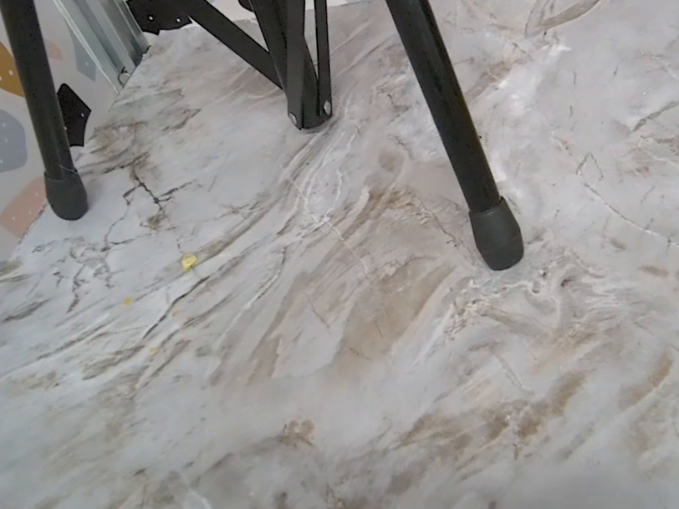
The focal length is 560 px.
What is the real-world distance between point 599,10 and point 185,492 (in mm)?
331

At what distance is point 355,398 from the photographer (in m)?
0.209

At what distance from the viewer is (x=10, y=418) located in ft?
0.842

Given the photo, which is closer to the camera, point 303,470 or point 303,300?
point 303,470

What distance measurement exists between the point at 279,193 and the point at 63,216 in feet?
0.420

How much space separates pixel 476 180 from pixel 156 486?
158 millimetres

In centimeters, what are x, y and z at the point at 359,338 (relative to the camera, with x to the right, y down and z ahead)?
(0.9, 3.3, 22.7)

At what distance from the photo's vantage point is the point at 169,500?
0.206m

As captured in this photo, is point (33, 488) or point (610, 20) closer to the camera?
point (33, 488)

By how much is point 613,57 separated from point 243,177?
21.3cm

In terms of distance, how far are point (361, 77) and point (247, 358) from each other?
193 mm

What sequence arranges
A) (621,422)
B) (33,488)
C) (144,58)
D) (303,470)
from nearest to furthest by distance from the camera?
1. (621,422)
2. (303,470)
3. (33,488)
4. (144,58)

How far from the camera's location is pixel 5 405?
0.263 m

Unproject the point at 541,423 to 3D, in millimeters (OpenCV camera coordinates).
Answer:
(69, 54, 180)

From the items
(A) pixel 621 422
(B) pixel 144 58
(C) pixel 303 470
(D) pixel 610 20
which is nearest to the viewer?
(A) pixel 621 422

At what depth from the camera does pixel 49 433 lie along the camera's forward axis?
24.4 centimetres

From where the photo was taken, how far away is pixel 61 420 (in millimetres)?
247

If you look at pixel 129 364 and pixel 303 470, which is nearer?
pixel 303 470

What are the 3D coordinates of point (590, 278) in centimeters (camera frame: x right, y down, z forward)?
(10.0, 1.0, 21.1)

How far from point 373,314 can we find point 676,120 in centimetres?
17.0

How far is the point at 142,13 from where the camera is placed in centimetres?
50.7

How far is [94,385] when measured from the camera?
0.835 feet

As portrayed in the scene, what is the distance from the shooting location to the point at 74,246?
32.7 centimetres
